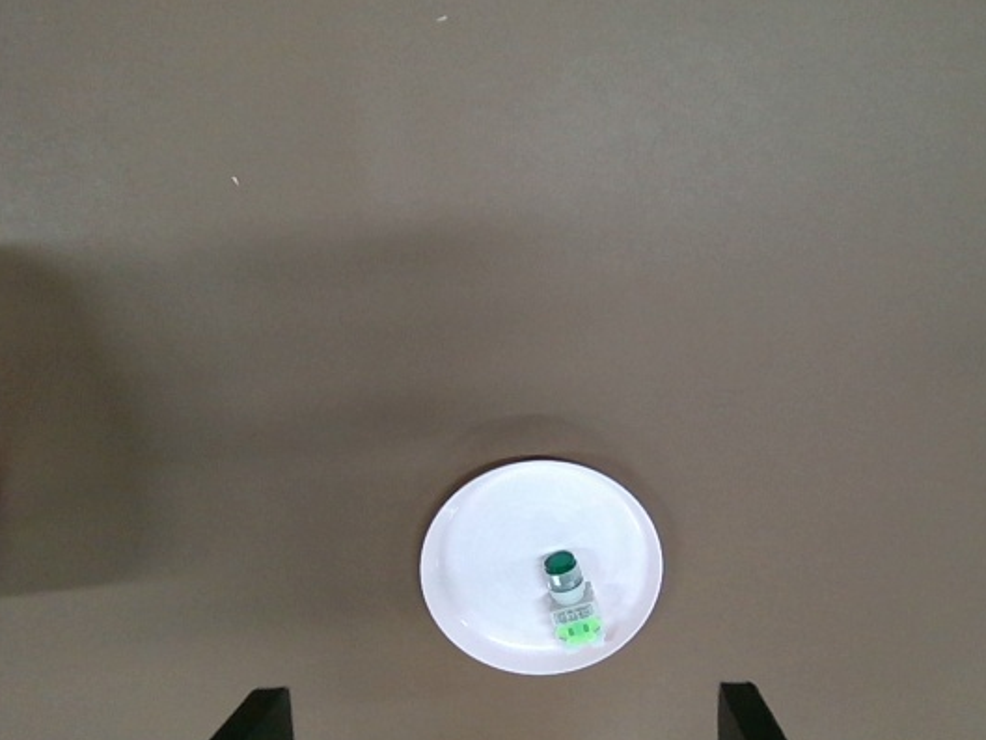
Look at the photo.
fingertip plane to the plate near column 522, row 511 = 382 mm
